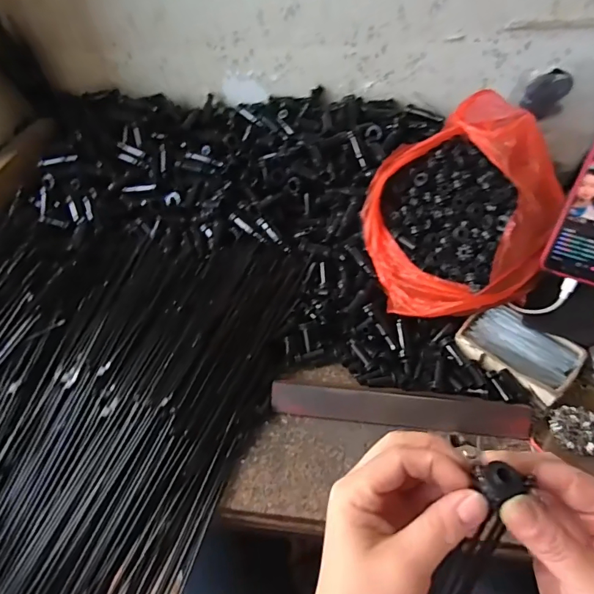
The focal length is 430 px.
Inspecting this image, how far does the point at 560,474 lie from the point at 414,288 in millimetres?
338

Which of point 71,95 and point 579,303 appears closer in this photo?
point 579,303

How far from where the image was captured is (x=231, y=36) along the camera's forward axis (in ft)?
2.387

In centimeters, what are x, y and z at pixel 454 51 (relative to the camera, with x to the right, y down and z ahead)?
(25.7, -40.1, 70.5)

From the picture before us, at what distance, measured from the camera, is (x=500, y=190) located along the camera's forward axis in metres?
0.555

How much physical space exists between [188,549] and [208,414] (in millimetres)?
130

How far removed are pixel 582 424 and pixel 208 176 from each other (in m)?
0.628

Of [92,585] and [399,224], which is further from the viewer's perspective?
[399,224]

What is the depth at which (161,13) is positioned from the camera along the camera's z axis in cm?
71.8

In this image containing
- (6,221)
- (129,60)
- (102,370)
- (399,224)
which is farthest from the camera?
(129,60)

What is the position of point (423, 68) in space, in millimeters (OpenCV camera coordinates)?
(214, -388, 732)

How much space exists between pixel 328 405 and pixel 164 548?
8.68 inches

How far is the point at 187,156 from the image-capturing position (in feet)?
2.376

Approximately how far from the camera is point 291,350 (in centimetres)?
55.5

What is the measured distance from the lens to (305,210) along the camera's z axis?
688 millimetres

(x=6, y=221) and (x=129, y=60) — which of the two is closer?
(x=6, y=221)

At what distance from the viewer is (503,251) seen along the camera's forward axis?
0.497 meters

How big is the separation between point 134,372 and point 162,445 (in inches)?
3.83

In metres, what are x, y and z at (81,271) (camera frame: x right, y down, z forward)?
(-0.306, -0.037, 0.614)

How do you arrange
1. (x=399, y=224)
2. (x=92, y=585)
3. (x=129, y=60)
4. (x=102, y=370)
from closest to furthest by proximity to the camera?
(x=92, y=585), (x=102, y=370), (x=399, y=224), (x=129, y=60)

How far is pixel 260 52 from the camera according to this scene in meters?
0.740

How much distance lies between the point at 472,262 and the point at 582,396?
201 mm

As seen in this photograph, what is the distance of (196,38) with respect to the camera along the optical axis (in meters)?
0.741
